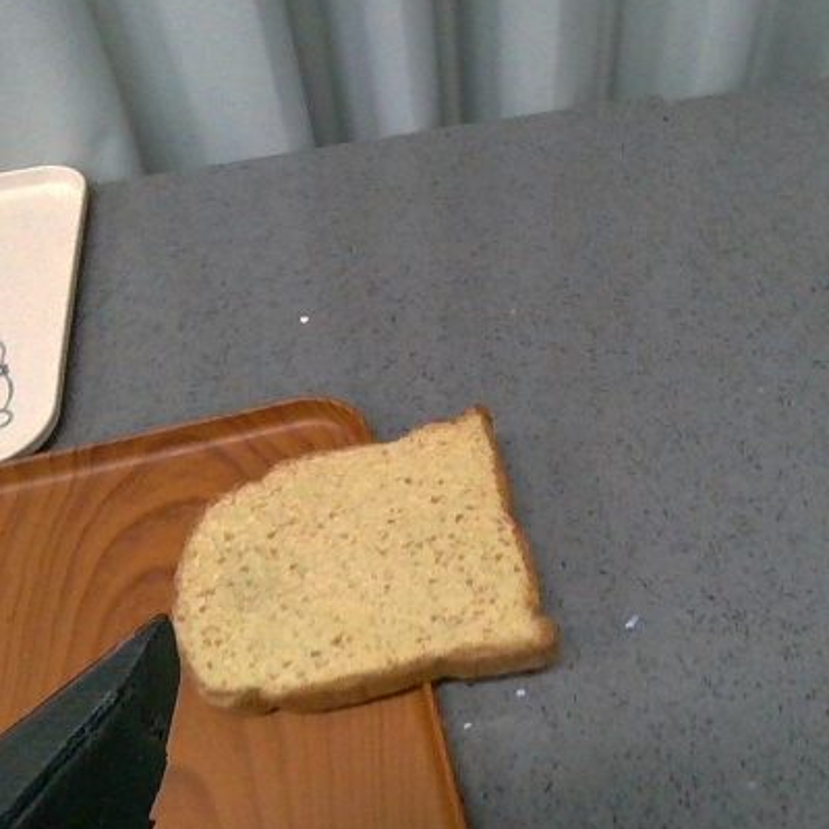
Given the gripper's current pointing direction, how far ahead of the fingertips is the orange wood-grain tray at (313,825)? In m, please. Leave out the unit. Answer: 0.108
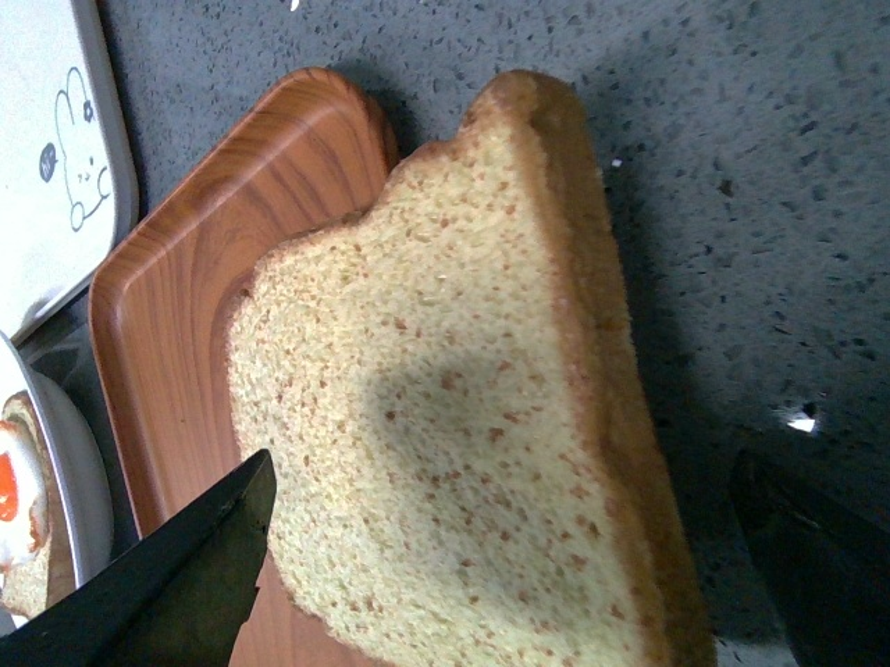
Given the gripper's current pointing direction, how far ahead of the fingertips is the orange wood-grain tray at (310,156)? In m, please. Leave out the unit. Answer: 0.094
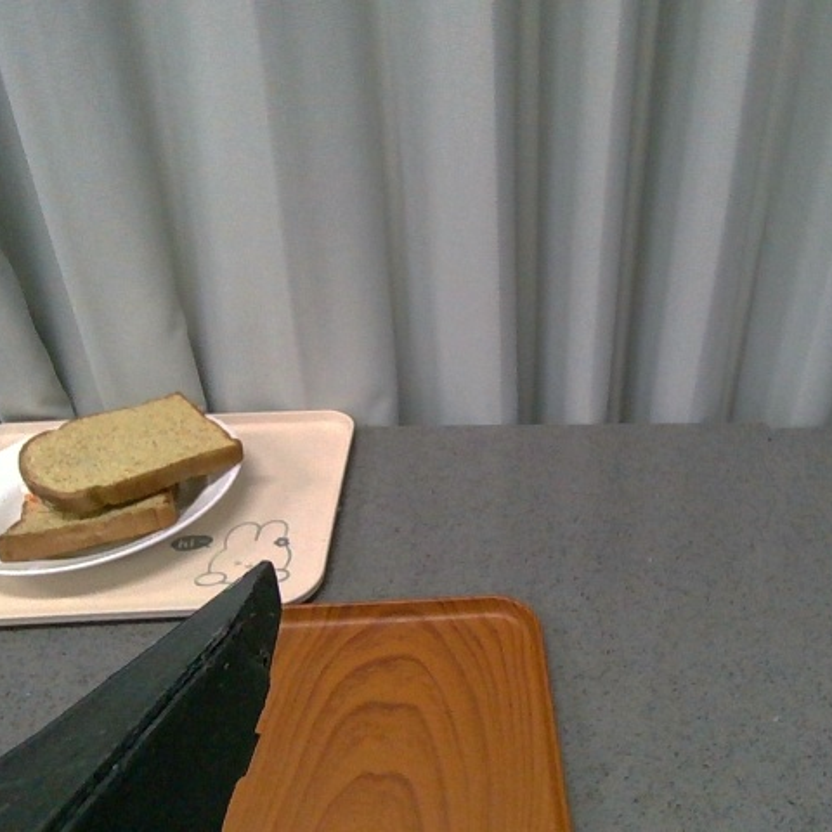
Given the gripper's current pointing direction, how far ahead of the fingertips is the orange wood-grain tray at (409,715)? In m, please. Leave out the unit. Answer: 0.189
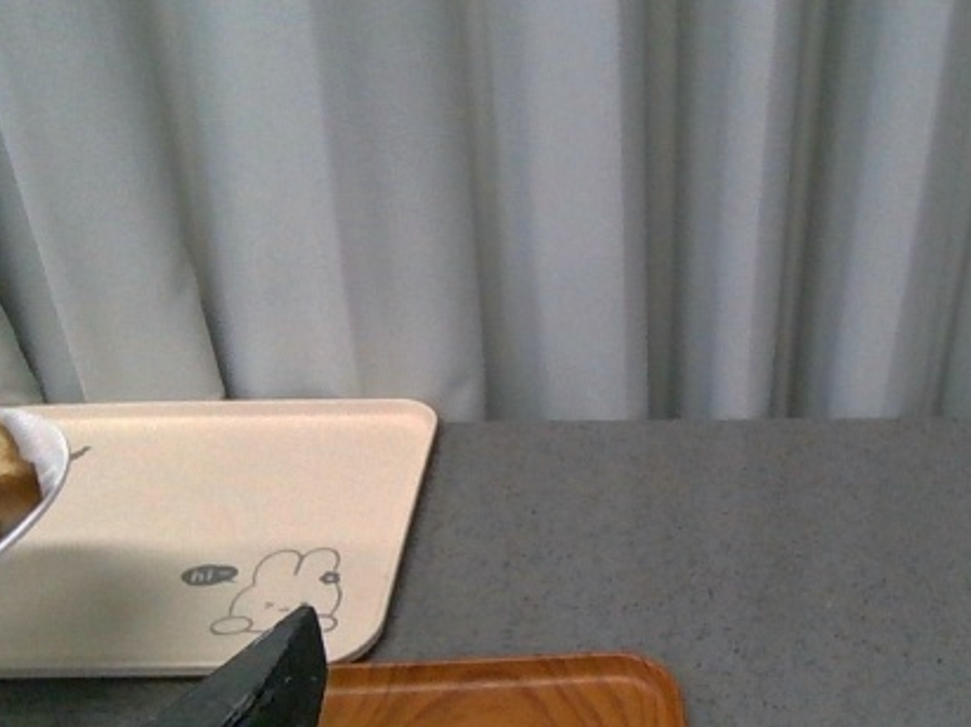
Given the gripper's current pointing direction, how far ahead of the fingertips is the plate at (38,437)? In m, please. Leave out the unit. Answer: 0.281
